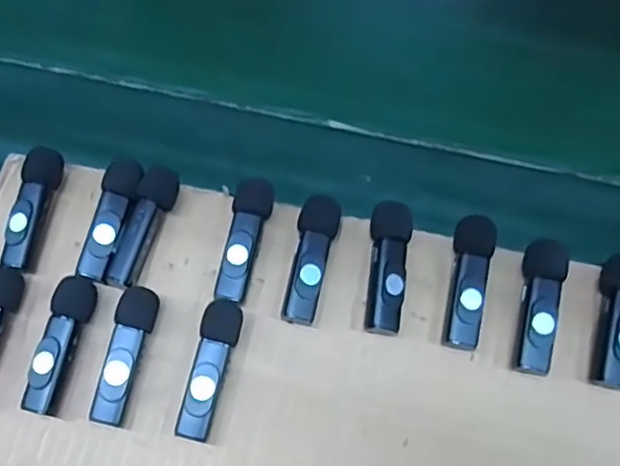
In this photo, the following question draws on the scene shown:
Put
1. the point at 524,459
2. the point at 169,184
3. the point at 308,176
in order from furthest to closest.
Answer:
the point at 308,176, the point at 169,184, the point at 524,459

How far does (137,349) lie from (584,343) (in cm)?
21.2

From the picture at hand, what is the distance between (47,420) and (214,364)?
8.4 centimetres

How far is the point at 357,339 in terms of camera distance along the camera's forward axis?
29.2 cm

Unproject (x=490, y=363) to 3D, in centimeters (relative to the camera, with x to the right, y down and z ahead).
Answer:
(8.5, 6.3, 29.1)

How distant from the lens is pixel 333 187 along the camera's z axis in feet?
1.145

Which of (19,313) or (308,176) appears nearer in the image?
(19,313)

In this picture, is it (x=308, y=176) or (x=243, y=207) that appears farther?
(x=308, y=176)

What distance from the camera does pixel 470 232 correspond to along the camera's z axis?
0.994 ft

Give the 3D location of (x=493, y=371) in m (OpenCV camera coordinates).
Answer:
(0.086, 0.066, 0.290)

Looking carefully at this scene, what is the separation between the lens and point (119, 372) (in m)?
0.262

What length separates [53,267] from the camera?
298mm

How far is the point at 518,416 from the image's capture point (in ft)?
0.922

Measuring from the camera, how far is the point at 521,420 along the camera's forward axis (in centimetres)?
28.1

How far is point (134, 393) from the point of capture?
27.6cm

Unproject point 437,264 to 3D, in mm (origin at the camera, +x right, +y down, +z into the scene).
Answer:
(64, 16, 310)

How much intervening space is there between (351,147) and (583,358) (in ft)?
0.552

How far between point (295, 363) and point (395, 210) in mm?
90

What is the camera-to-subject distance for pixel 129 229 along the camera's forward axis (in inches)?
11.35

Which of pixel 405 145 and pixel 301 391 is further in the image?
pixel 405 145

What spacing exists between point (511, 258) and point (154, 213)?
18.0cm

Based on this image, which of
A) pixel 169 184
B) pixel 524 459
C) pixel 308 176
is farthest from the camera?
pixel 308 176

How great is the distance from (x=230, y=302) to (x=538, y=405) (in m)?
0.151
